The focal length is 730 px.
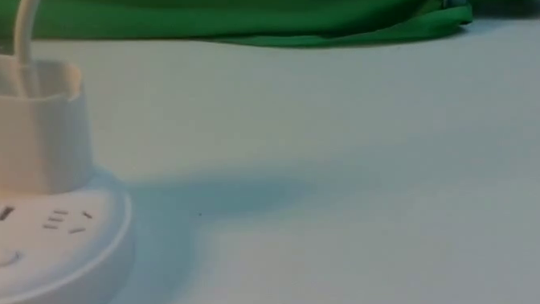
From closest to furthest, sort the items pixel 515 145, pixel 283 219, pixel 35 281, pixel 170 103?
pixel 35 281 → pixel 283 219 → pixel 515 145 → pixel 170 103

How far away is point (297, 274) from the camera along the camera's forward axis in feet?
1.218

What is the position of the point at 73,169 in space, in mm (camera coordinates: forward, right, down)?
(376, -101, 9)

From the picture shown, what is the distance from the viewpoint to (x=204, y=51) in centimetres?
62.1

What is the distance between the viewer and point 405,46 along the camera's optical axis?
630 millimetres

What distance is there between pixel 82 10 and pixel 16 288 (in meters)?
0.366

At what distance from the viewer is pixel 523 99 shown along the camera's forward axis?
1.789 ft

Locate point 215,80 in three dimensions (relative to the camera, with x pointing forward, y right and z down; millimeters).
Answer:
(571, -42, -56)

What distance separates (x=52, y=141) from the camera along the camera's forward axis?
1.194 feet

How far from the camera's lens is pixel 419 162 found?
0.468 m

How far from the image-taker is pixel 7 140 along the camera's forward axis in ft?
1.198

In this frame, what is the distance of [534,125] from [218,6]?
283 mm

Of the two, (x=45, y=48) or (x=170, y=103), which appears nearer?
(x=170, y=103)

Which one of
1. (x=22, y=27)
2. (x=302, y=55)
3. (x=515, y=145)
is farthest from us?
(x=302, y=55)

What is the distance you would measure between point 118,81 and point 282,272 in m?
0.258

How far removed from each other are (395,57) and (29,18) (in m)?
0.329

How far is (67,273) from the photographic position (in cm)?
32.9

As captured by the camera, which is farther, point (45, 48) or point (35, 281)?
point (45, 48)

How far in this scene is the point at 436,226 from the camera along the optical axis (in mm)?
409

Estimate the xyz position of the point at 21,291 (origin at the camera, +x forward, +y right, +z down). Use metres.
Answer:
(0.318, -0.109, 0.061)

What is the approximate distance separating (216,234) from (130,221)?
5.4 centimetres

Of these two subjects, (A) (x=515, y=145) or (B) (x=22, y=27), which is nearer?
(B) (x=22, y=27)

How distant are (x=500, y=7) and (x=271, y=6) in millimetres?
231
